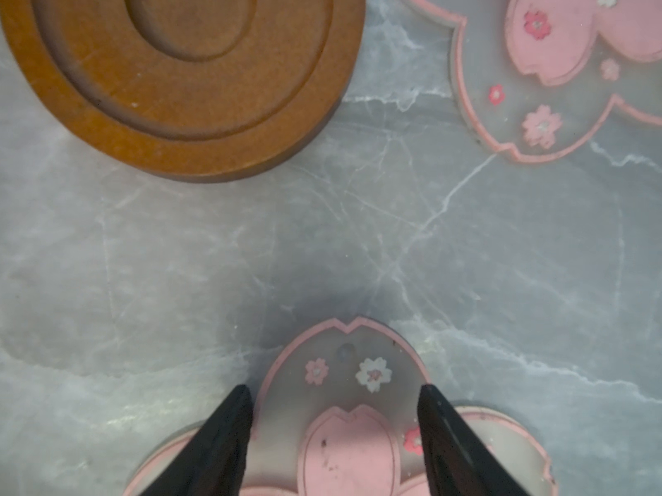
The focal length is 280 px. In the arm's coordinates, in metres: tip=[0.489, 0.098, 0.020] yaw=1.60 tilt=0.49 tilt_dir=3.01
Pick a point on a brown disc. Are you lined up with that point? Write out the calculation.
Brown disc: pixel (199, 88)
Where the gripper would land: (336, 390)
Error right in the image ≈ -0.045 m
Error up in the image ≈ 0.096 m
Image right, in the arm's axes = (cos(yaw), sin(yaw)) = (cos(1.60), sin(1.60)) = (-0.029, 1.000)
Image up, in the arm's axes = (-sin(yaw), cos(yaw)) = (-1.000, -0.029)
Move = error right · image right + error up · image up = -0.045 · (-0.029, 1.000) + 0.096 · (-1.000, -0.029) = (-0.095, -0.048) m
Goal = tip + move = (0.489, 0.098) + (-0.095, -0.048) = (0.394, 0.050) m
Distance to move = √((-0.095)² + (-0.048)²) = 0.106 m
Lined up (within 0.02 m)? 0.106 ≥ 0.02, so no
